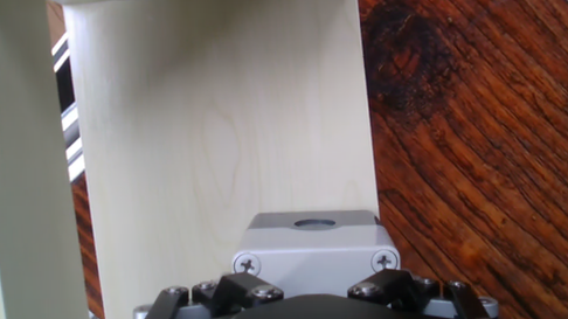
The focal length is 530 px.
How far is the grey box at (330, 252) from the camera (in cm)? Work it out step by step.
Physical span ≈ 7.3 cm
Endpoints: (235, 255), (397, 251)
Apparent span = sqrt((397 - 235)^2 + (255 - 251)^2) = 162 px
Depth = focal length * physical span / apparent span = 530 * 7.3 / 162 = 23.9 cm
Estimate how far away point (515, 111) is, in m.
0.585
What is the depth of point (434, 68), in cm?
57.7
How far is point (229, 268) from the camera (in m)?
0.312
